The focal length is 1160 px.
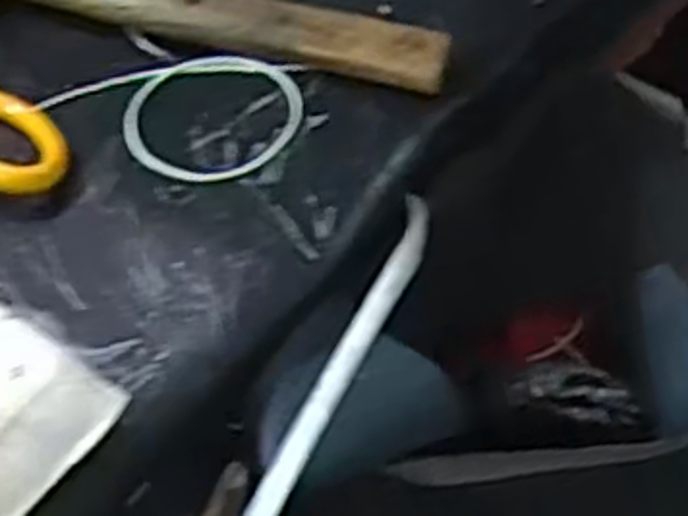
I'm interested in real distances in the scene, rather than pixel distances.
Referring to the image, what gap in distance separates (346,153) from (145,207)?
8.4 centimetres

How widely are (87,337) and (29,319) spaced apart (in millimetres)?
28

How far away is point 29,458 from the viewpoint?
361 mm

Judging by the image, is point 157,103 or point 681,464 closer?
point 157,103

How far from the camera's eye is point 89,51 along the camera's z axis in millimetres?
522

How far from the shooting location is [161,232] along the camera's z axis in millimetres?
445

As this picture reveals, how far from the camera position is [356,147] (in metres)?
0.47

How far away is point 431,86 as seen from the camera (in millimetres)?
482

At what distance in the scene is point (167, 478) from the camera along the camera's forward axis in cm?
41.2

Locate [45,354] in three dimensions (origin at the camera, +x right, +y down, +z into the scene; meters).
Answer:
(-0.099, 0.032, 0.378)

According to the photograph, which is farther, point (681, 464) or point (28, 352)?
point (681, 464)

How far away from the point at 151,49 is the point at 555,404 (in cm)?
23.7

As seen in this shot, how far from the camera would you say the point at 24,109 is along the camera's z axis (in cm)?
46.7

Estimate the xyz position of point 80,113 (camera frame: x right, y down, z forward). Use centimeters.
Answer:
(-11.0, -6.0, 48.2)

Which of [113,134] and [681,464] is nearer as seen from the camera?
[113,134]

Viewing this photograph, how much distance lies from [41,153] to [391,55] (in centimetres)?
14.7

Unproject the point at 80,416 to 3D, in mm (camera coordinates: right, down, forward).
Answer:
(-86, 52, 373)

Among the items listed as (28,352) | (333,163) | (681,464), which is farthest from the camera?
(681,464)

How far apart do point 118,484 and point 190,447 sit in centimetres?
3.0

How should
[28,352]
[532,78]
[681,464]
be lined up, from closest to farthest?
1. [28,352]
2. [532,78]
3. [681,464]

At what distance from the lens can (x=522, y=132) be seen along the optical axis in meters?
0.55

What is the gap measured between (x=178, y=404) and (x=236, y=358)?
27 mm

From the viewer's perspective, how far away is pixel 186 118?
482 mm
